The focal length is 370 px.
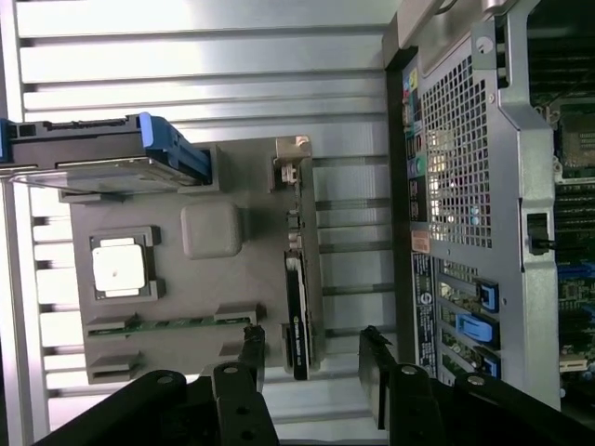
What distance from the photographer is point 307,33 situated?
331 millimetres

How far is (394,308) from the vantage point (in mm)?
341

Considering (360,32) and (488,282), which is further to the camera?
(360,32)

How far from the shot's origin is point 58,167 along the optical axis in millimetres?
180

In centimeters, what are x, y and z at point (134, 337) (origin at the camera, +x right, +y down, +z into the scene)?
(-14.6, 9.9, 32.6)

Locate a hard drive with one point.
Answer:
[103, 166]

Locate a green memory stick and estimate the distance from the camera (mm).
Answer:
(168, 325), 313 mm

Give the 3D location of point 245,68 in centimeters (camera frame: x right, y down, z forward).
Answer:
(-4.6, -14.5, 33.1)

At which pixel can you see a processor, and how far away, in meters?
[122, 269], 0.311 meters

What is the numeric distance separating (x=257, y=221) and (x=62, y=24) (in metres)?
0.25

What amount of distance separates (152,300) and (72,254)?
0.09m

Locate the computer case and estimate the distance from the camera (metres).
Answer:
(465, 186), 0.223 metres

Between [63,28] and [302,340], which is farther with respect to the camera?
[63,28]

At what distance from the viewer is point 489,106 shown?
19.1 cm

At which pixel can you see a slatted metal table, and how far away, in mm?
[187, 65], 330 mm

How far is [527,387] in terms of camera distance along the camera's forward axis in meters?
0.17

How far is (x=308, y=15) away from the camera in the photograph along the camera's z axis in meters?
0.33

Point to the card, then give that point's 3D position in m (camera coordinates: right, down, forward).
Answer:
(297, 317), at (0.001, 0.063, 0.258)

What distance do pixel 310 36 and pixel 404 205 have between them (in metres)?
0.18

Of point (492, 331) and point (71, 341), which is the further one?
point (71, 341)

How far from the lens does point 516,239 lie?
17.6cm

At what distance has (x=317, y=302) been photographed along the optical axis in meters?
0.34

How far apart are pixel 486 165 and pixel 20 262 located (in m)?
0.39
